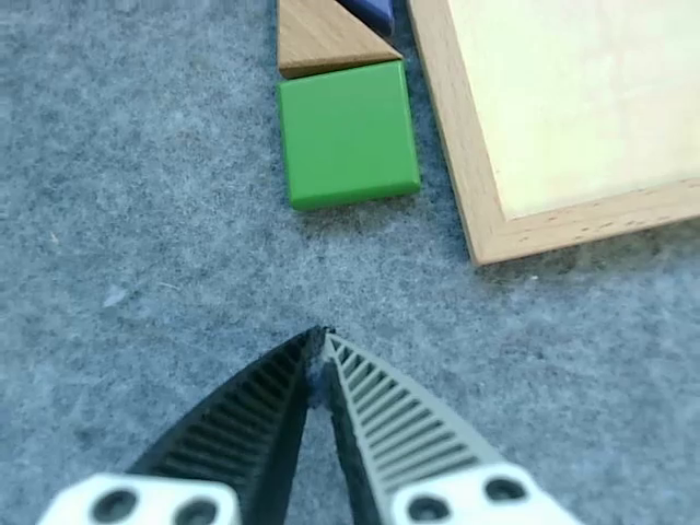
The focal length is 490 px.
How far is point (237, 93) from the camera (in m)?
0.14
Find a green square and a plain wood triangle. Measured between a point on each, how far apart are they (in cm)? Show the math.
Green square: at (346, 119), depth ≈ 13.0 cm
Plain wood triangle: at (322, 38), depth ≈ 13.2 cm
Difference across the image ≈ 2.3 cm
Depth difference = 13.2 − 13.0 = 0.2 cm
Straight-line distance = √(difference across the image² + depth difference²) = √(2.3² + 0.2²) = 2.3 cm
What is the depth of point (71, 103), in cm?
15.0
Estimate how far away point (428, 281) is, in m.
0.13
